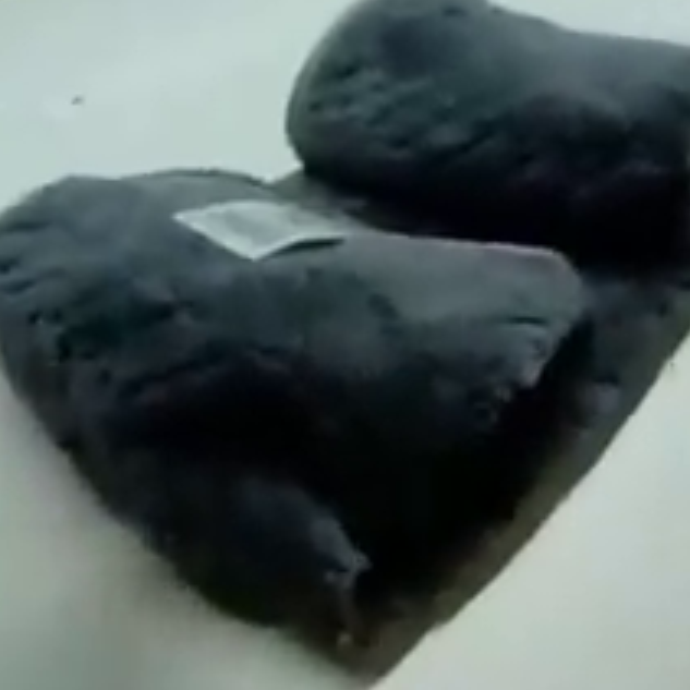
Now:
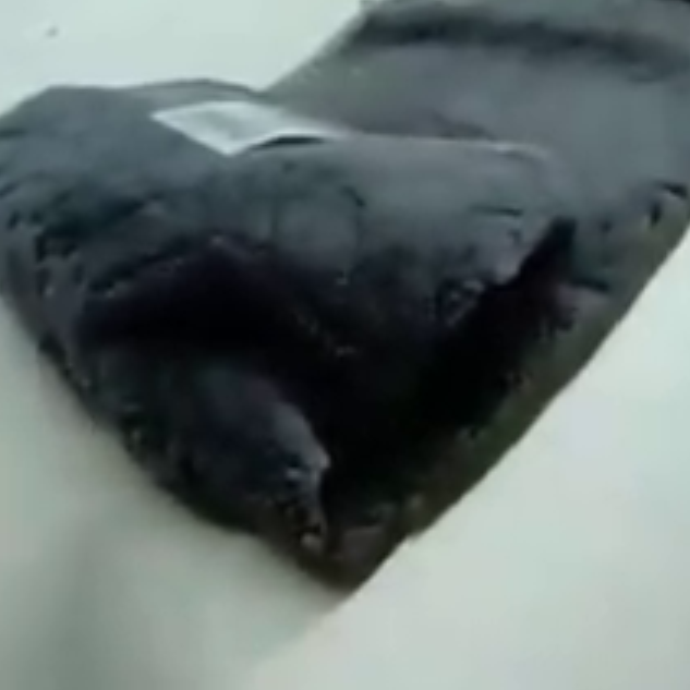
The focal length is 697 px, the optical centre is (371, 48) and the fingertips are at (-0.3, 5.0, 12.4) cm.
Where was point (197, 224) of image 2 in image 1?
[226, 332]
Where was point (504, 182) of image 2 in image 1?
[527, 289]
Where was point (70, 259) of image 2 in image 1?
[95, 362]
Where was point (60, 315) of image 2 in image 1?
[85, 416]
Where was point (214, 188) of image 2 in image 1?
[241, 295]
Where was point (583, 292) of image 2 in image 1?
[600, 390]
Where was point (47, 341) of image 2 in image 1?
[71, 440]
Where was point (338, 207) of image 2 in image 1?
[367, 316]
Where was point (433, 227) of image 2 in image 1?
[460, 336]
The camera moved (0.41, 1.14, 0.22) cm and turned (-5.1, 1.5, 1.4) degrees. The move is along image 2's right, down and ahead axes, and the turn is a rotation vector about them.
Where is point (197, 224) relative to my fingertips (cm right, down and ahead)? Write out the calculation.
Match in image 1: (226, 332)
Lens distortion: too large to triangulate
Depth ≈ 13.7 cm
Right of the camera ≈ -3.6 cm
Down from the camera ≈ 3.6 cm
Offset = (right, down, depth) - fingertips = (-3.6, 3.6, 13.7) - (-0.3, 5.0, 12.4) = (-3.3, -1.4, 1.3) cm
Is that point where the fingertips would close? maybe
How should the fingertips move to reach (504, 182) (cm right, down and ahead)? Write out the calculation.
Match in image 1: (527, 289)
Lens distortion: too large to triangulate
Depth ≈ 15.8 cm
Right of the camera = (x - centre x) · depth / focal length = (504 - 371) · 15.8 / 697 = 3.0 cm
Down from the camera = (y - centre y) · depth / focal length = (182 - 48) · 15.8 / 697 = 3.0 cm
Offset = (right, down, depth) - fingertips = (3.0, 3.0, 15.8) - (-0.3, 5.0, 12.4) = (3.3, -2.0, 3.4) cm
Is that point where the fingertips would close? no
